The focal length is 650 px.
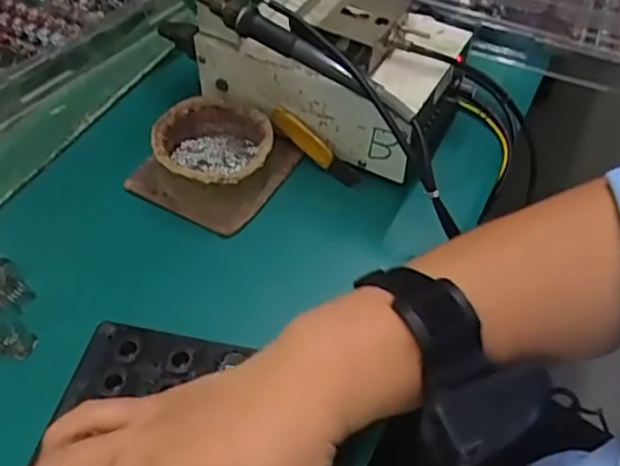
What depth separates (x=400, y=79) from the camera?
0.443 meters

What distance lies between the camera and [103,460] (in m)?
0.287

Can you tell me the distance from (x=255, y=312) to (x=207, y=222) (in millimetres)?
73

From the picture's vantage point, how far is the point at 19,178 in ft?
1.568

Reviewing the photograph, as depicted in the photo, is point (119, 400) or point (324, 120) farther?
point (324, 120)

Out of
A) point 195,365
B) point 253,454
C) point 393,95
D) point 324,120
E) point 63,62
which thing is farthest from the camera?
point 63,62

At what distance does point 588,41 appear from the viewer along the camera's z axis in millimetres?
555

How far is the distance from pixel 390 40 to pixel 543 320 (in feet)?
0.758

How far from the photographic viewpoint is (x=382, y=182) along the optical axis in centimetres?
47.6

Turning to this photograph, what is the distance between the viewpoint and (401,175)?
1.538 feet

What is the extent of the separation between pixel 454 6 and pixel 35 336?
0.439 meters

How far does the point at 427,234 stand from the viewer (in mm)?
468

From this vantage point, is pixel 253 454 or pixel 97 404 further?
pixel 97 404

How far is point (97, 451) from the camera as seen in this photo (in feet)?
0.945

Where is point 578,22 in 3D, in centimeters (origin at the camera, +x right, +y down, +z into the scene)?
(23.5, -18.4, 55.6)

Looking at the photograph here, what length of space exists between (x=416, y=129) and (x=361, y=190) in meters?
0.075

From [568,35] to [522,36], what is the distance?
0.131 ft

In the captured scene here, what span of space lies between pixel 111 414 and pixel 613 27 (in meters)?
0.508

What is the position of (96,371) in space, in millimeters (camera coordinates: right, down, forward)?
(-119, 77, 365)

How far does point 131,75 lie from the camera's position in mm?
555

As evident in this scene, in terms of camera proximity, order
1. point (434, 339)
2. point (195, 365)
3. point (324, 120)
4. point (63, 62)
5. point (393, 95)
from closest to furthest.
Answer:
point (434, 339), point (195, 365), point (393, 95), point (324, 120), point (63, 62)

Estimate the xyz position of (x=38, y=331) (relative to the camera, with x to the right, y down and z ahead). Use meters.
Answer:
(-0.165, 0.060, 0.401)

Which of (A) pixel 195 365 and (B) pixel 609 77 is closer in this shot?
(A) pixel 195 365
